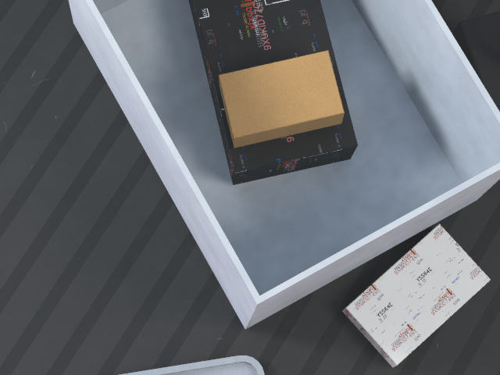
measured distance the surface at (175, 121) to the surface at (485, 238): 0.37 meters
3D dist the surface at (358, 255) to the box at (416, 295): 0.13 meters
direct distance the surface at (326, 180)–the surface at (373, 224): 0.07 meters
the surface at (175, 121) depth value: 1.53 meters
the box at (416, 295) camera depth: 1.47 meters
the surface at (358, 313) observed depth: 1.47 meters
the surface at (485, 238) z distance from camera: 1.52 meters
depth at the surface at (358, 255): 1.37 meters
